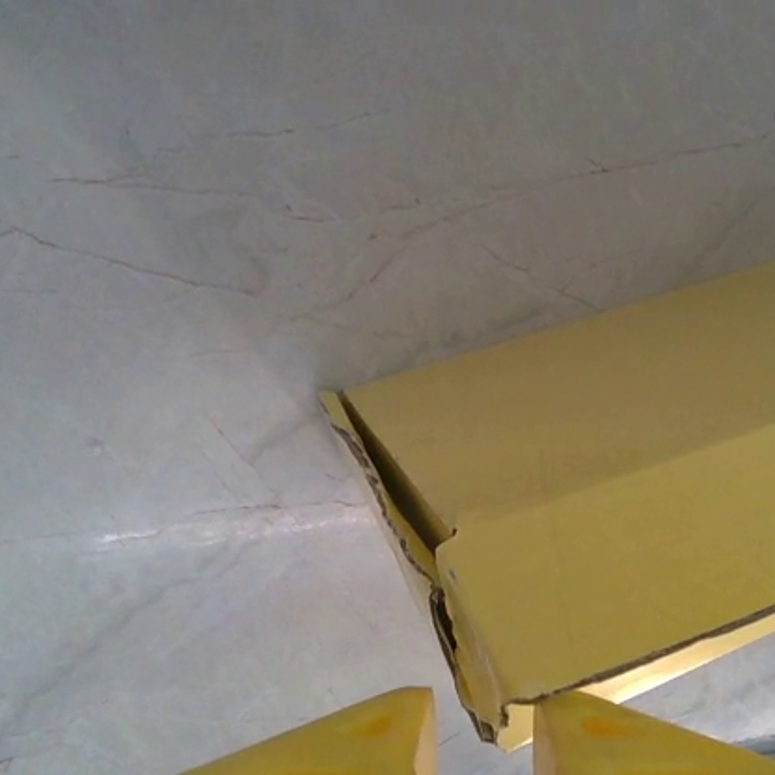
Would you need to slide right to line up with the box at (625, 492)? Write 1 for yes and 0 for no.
1
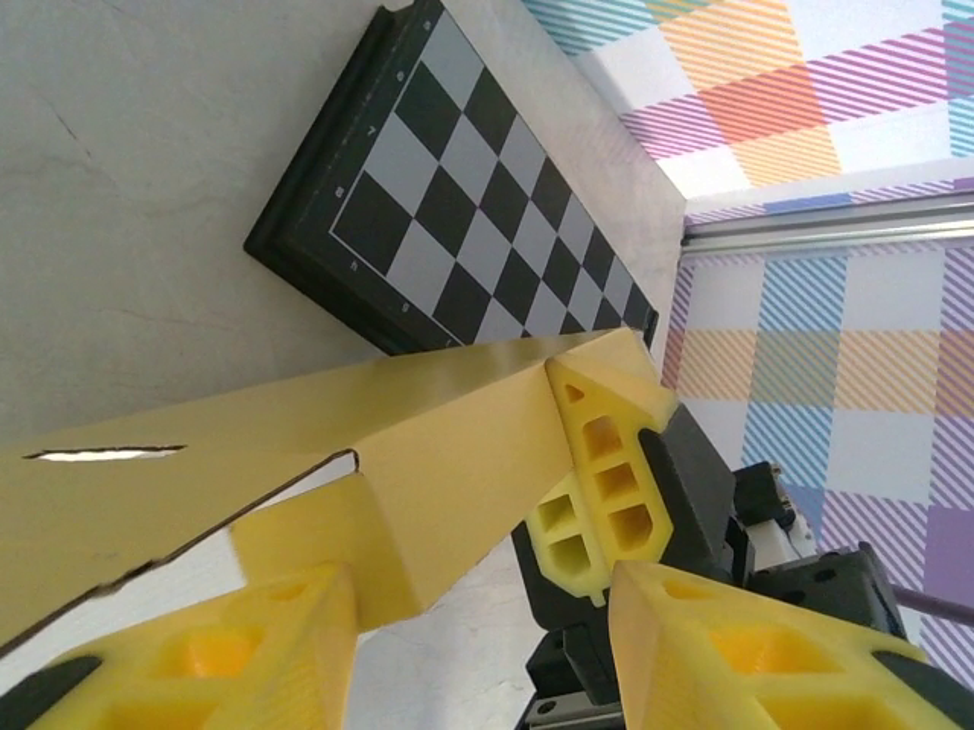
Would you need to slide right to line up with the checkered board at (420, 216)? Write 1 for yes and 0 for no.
0
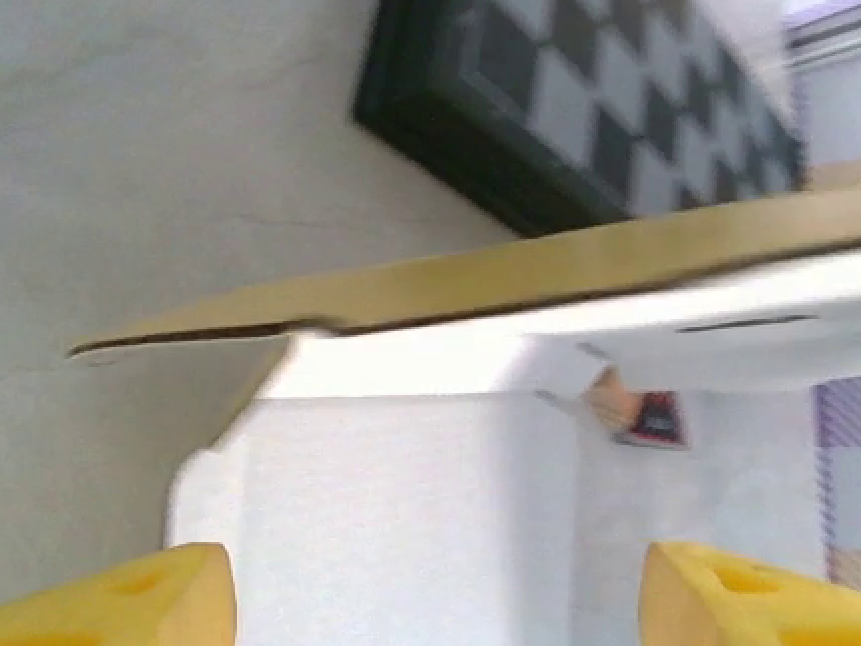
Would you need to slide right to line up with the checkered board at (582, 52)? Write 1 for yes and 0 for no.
1
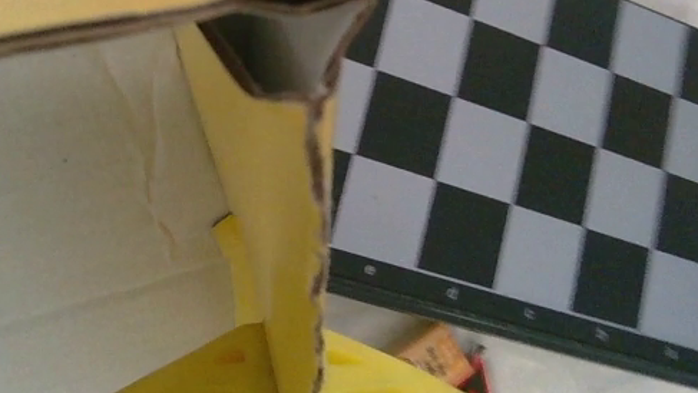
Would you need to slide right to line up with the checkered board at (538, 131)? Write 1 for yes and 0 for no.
1
